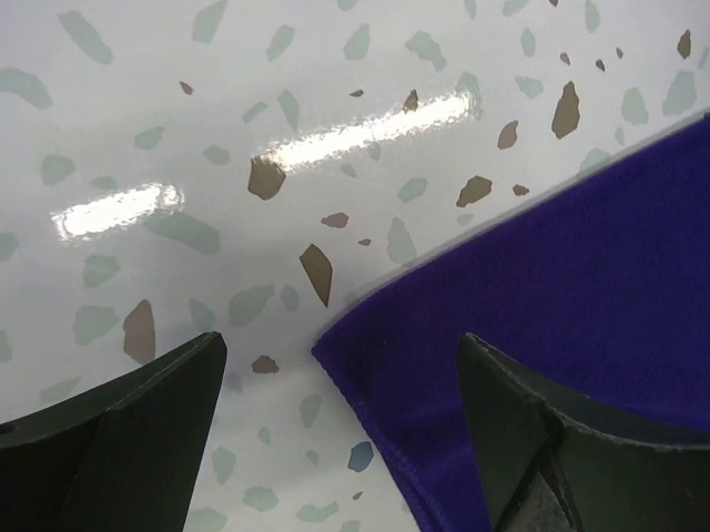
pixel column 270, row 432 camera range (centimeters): 19.0
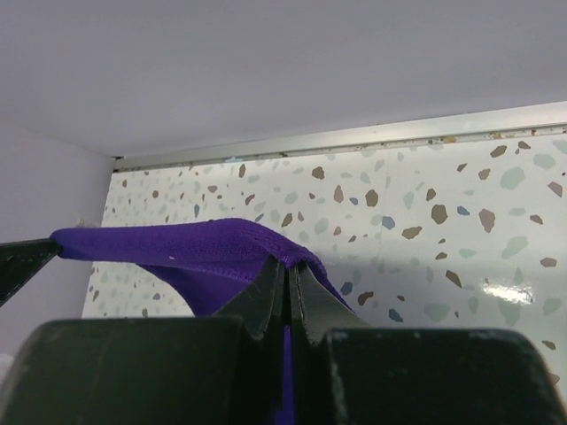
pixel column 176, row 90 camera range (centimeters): 38.7
